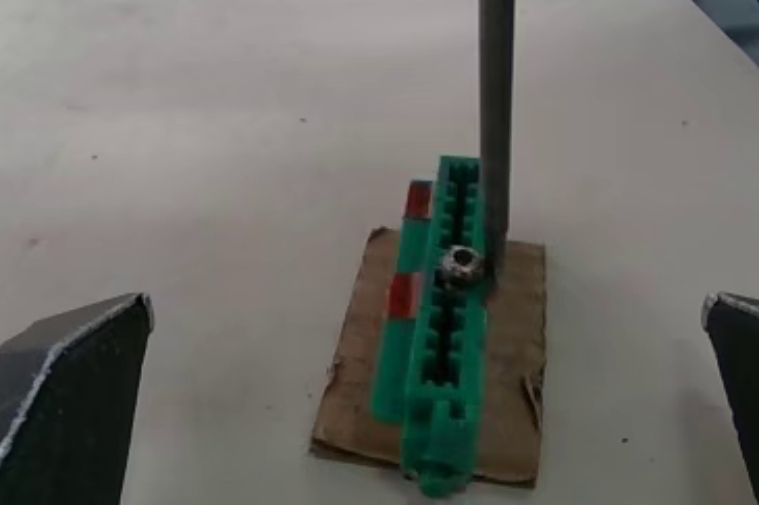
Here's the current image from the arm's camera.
Q1. Measure the width of the small green screw block from the image.
A1. Best guess: 13 mm.

Q2. How far is the small green screw block from where the picture was taken?
A2. Maybe 92 mm.

